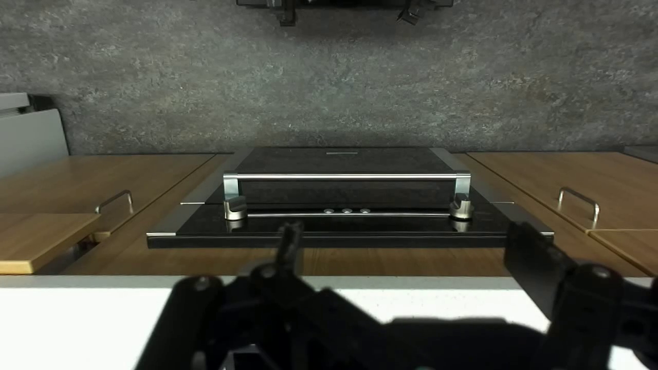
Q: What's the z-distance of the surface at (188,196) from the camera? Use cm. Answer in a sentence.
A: The camera is 71 centimeters from the surface at (188,196).
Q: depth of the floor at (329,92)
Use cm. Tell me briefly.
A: About 118 centimeters.
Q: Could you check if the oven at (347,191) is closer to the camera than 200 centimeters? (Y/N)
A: Y
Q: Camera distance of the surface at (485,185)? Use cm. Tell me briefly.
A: 76 centimeters, roughly.
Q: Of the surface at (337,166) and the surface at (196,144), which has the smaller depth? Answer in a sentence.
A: The closer one is the surface at (337,166).
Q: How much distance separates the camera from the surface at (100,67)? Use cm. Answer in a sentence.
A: Its depth is about 119 centimeters.
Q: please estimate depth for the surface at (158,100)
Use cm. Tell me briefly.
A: About 122 centimeters from the camera.
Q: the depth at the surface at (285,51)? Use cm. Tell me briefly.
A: 115 centimeters.
